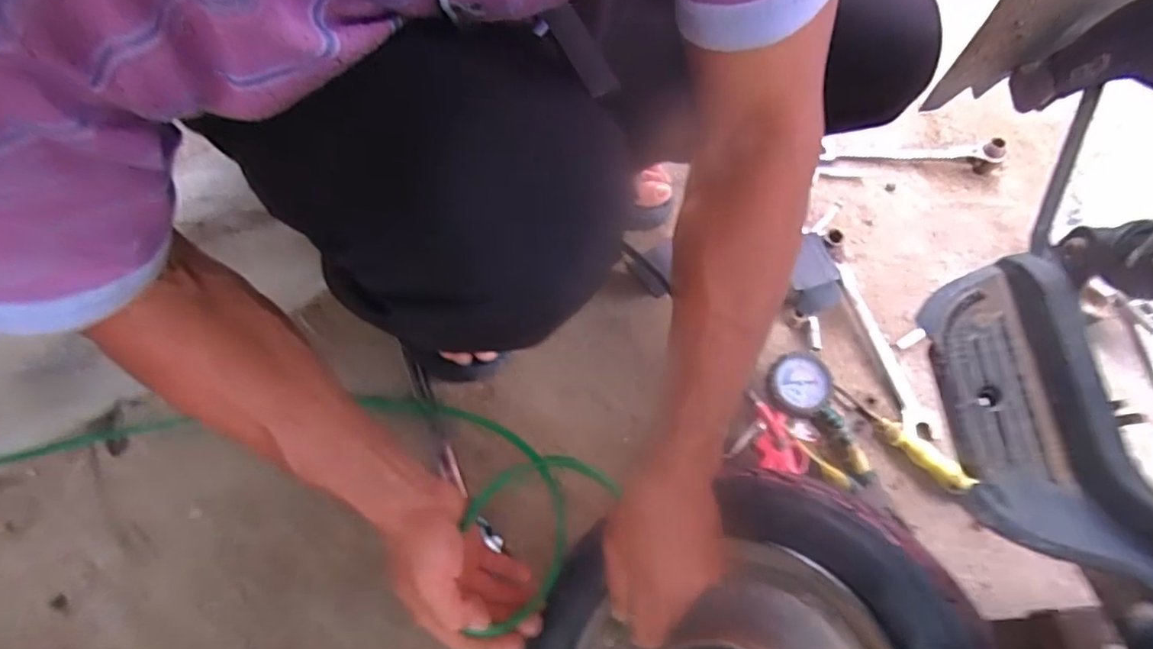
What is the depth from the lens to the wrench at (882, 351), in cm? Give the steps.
Edge pixels: (836, 265), (939, 441)
Real span parallel to the image plane ≈ 24.5 cm
Apparent span = √((939 − 836)² + (441 − 265)²) = 204 px
Focal length ≈ 600 px
Depth = focal length × real span ÷ apparent span = 600 × 24.5 ÷ 204 = 72.1 cm
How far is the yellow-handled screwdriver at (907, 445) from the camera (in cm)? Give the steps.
Edge pixels: (836, 386), (968, 491)
Real span parallel to the image plane ≈ 18.7 cm
Apparent span = √((968 − 836)² + (491 − 386)²) = 169 px
Depth = focal length × real span ÷ apparent span = 600 × 18.7 ÷ 169 = 66.4 cm
